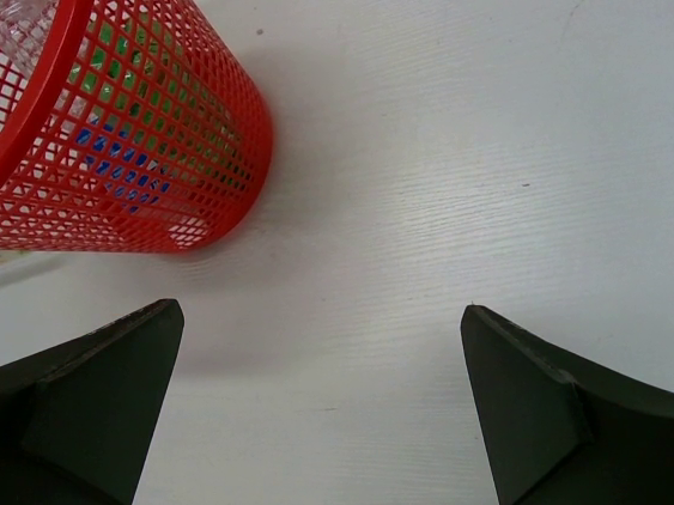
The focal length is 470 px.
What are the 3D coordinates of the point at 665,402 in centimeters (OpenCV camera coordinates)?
(5.1, 2.3, 7.2)

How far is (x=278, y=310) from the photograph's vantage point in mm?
368

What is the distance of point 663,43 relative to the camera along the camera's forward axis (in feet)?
0.98

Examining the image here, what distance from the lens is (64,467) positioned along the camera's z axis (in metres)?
0.09

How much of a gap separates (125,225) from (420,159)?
207 mm

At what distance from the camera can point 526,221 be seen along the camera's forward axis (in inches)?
12.24

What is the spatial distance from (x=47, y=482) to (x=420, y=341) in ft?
0.87

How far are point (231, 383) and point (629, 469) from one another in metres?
0.34

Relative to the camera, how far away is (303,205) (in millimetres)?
375

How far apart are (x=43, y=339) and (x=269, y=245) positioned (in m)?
0.27

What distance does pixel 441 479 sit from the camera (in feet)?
1.00

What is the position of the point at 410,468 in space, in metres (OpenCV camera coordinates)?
(0.049, 0.147, 0.313)

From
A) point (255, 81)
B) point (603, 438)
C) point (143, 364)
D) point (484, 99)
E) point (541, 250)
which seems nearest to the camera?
point (603, 438)

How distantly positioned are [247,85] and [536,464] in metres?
0.34

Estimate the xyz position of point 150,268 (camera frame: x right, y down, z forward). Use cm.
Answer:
(-16.9, 1.5, 42.3)

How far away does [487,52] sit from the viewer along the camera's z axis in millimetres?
339

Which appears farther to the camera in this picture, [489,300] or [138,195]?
[489,300]

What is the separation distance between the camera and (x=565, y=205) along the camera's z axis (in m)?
0.30

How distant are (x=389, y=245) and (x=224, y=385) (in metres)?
0.17

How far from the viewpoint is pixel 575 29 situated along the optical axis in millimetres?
319

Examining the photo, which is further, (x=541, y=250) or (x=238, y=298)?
(x=238, y=298)

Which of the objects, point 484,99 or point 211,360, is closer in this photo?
point 484,99

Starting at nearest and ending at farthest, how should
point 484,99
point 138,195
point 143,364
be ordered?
point 143,364, point 138,195, point 484,99
